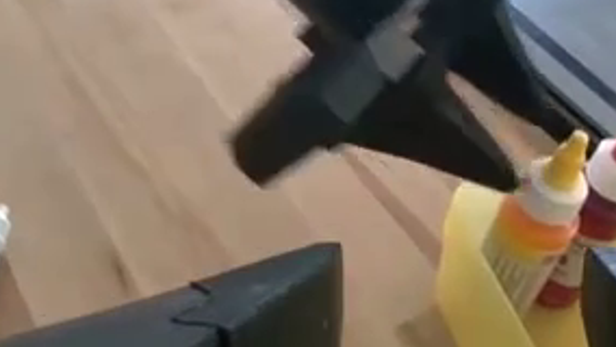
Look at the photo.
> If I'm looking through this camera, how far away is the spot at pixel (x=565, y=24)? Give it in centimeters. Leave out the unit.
218.8
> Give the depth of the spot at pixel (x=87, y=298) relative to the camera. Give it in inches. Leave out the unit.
13.1
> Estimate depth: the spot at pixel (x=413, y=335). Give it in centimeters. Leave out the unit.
34.0
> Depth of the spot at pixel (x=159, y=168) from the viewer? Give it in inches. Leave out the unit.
15.4
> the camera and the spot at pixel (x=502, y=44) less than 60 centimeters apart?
yes
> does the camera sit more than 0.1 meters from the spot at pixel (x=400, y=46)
yes
